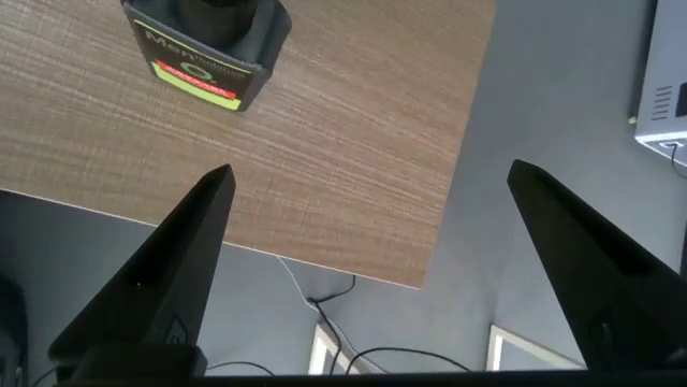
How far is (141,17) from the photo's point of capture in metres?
0.14

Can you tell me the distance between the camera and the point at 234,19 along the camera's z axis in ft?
0.45

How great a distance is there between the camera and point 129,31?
0.23m

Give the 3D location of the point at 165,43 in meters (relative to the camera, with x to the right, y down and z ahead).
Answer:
(-0.081, -0.068, 0.161)

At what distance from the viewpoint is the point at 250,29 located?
151 millimetres

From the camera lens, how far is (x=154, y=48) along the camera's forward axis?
0.17 m

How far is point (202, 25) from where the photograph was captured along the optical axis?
13.9 cm

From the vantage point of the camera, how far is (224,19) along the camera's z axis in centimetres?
13.6

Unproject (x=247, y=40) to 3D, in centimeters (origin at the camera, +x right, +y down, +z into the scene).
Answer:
(-4.1, -6.5, 15.2)

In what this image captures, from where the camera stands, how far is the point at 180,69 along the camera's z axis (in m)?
0.19

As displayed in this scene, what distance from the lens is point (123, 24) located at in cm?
22.6
